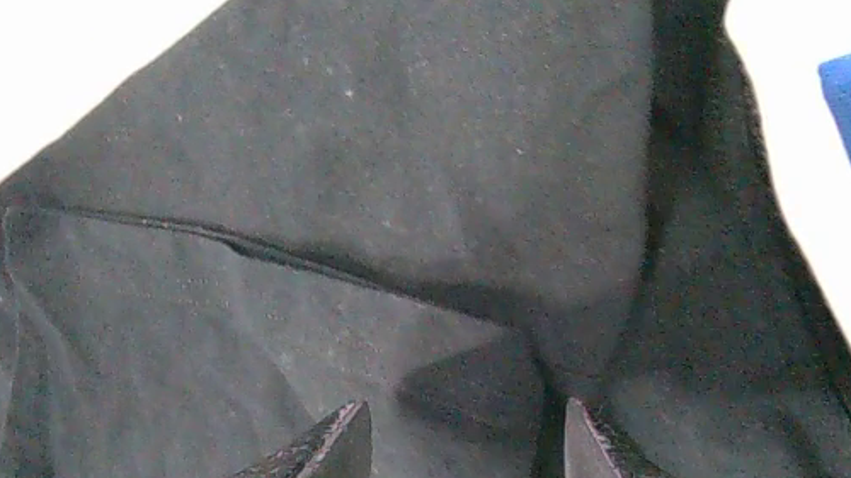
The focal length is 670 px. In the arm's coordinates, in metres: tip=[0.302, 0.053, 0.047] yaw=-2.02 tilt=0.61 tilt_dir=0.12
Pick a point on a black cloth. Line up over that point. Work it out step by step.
Black cloth: at (443, 179)
Going straight down, the gripper lands at: (484, 397)
Gap right in the picture ≈ -0.016 m
Gap up in the picture ≈ 0.049 m
Picture right, in the arm's axes = (cos(yaw), sin(yaw)) = (cos(-2.02), sin(-2.02)) = (-0.434, -0.901)
Picture up, in the arm's axes = (-sin(yaw), cos(yaw)) = (0.901, -0.434)
Move = gap right × picture right + gap up × picture up = -0.016 × (-0.434, -0.901) + 0.049 × (0.901, -0.434) = (0.051, -0.007) m
Goal = tip + move = (0.302, 0.053) + (0.051, -0.007) = (0.353, 0.046) m
Distance to move = √(0.051² + (-0.007)²) = 0.051 m
Already lined up (within 0.02 m)? 0.051 ≥ 0.02, so no
